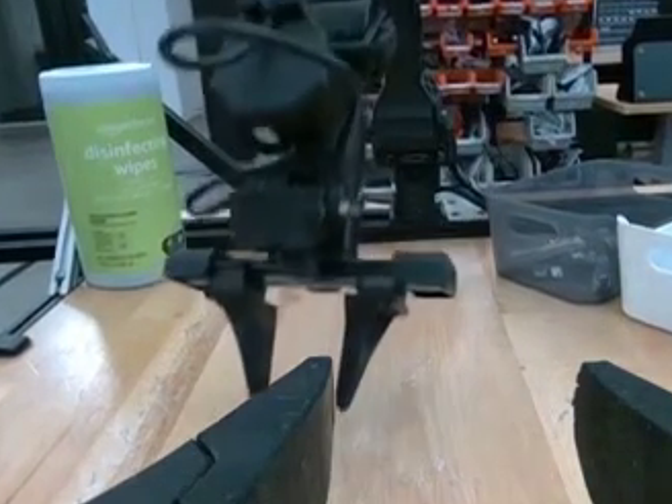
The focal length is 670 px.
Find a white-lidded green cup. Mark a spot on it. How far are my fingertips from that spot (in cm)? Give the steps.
Where the fingertips would meet: pixel (449, 382), depth ≈ 10.9 cm
White-lidded green cup: pixel (99, 99), depth ≈ 58.8 cm
Forward = object depth - fingertip depth = 58.8 - 10.9 = 47.9 cm
Right of the fingertips ≈ -26.4 cm
Down from the fingertips ≈ -16.9 cm
Straight-line distance = √(forward² + right² + down²) = √(47.9² + (-26.4)² + (-16.9)²) = 57.2 cm
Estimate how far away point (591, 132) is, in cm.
275.2
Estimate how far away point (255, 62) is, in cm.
32.5
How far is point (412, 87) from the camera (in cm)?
69.6
